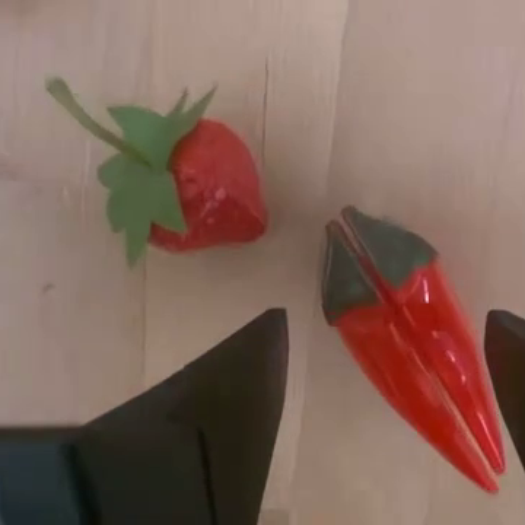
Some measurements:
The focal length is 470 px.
1. Seen through the back of a slide of this image, which side holds the red pepper located at (416,350), left or right? Format: JSON
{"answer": "left"}
2. Scanning sideways across the image, starting from which edge, right or left, would the red pepper located at (416,350) turn up sooner? Format: JSON
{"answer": "right"}
3. If I rotate the picture 90 degrees clockwise, is the gripper below or above the leafy strawberry located at (184,185)? Format: JSON
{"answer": "below"}
